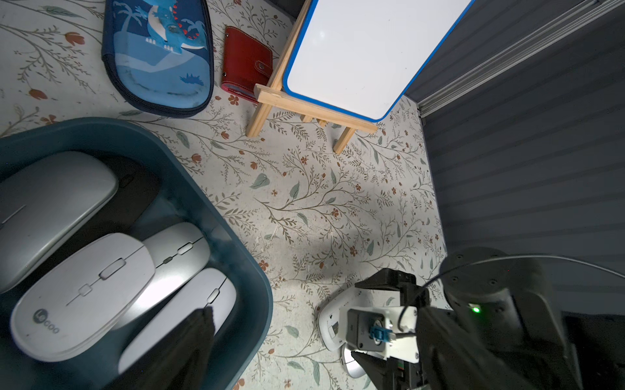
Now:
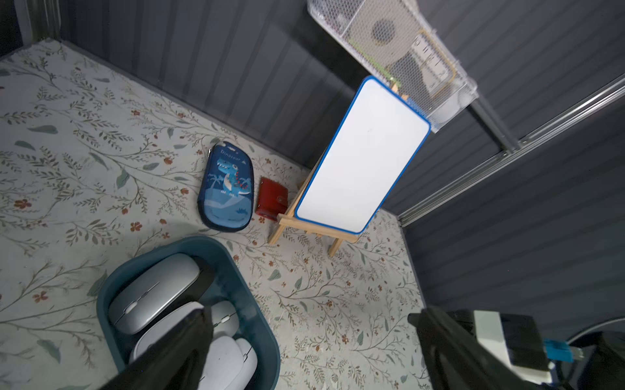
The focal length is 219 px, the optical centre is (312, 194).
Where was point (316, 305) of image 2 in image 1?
[318, 217]
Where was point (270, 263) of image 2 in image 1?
[253, 165]
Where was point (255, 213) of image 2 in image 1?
[220, 87]
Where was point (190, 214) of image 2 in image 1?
[96, 82]
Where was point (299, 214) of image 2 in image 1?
[290, 87]
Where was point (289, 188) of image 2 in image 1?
[274, 50]
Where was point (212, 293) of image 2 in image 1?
[160, 211]
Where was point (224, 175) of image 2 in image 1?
[147, 7]
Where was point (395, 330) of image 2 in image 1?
[408, 235]
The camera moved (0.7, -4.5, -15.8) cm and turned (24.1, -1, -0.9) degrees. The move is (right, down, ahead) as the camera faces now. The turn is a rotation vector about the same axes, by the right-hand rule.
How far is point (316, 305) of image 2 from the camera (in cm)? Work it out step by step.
In image 1: (318, 217)
Lens distortion: small, but non-square pixels can throw off triangulation
Estimated depth ≈ 48.9 cm
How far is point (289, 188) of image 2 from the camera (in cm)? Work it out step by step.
In image 1: (274, 50)
Lens distortion: small, but non-square pixels can throw off triangulation
Estimated depth ≈ 63.8 cm
